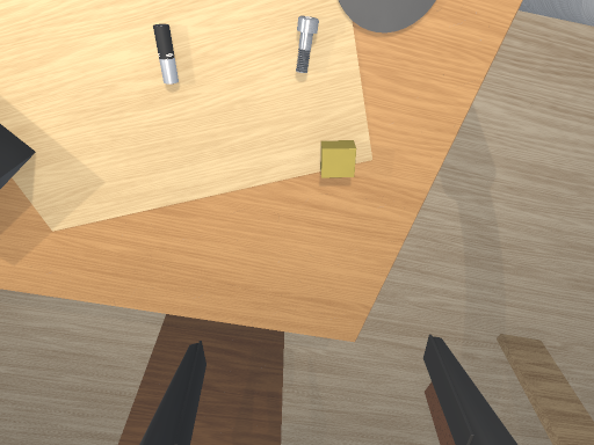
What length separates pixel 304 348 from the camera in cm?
204.8

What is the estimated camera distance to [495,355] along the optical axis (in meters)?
2.086

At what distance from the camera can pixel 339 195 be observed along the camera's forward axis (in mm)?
452

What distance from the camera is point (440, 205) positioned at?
1.539 m

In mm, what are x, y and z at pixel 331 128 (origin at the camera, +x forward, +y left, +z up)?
(403, -36, 100)

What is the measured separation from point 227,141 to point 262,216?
10.3cm

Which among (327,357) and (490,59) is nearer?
(490,59)

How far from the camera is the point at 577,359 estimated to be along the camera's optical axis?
2.112m

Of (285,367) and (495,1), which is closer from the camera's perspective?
(495,1)

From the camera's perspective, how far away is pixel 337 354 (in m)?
2.077

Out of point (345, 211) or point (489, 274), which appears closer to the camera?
point (345, 211)

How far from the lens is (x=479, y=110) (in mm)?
1319

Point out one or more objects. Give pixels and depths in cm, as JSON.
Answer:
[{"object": "block", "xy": [338, 159], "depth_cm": 39.8}, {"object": "bolt", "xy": [305, 41], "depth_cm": 34.2}, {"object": "battery", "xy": [166, 53], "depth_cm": 34.8}]

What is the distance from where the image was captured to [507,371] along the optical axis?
217.0cm

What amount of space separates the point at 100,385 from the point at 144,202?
2.258 m

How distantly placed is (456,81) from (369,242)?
212 millimetres

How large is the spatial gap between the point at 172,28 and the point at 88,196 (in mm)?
222

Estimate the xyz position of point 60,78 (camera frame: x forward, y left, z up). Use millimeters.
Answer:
(374, 232, 142)
